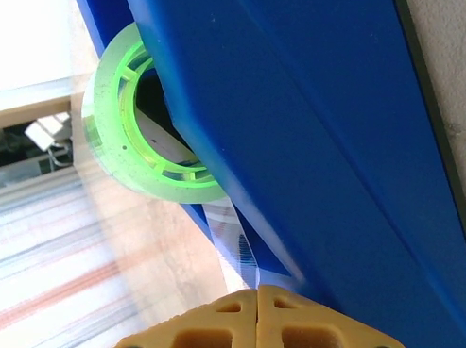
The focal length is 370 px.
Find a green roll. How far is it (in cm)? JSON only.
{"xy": [132, 125], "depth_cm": 7.6}
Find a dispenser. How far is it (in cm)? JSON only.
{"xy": [336, 135], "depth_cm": 8.1}
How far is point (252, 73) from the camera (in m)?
0.07
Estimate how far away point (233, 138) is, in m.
0.07
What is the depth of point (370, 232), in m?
0.09
